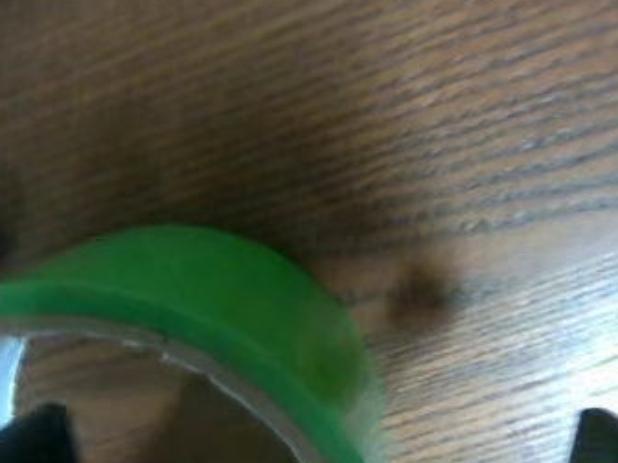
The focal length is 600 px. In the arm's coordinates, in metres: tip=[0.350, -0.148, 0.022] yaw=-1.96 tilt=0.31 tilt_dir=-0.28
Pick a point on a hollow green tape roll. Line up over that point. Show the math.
Hollow green tape roll: pixel (181, 282)
Spot straight below the gripper: (324, 434)
Offset right in the picture ≈ -0.020 m
Offset up in the picture ≈ 0.026 m
Picture right, in the arm's axes = (cos(yaw), sin(yaw)) = (cos(-1.96), sin(-1.96)) = (-0.379, -0.925)
Picture up, in the arm's axes = (-sin(yaw), cos(yaw)) = (0.925, -0.379)
Move = offset right × picture right + offset up × picture up = -0.020 × (-0.379, -0.925) + 0.026 × (0.925, -0.379) = (0.032, 0.009) m
Target = tip + move = (0.350, -0.148) + (0.032, 0.009) = (0.382, -0.139) m
Distance to move = √(0.032² + 0.009²) = 0.033 m
Lined up already (within 0.02 m)? 0.033 ≥ 0.02, so no
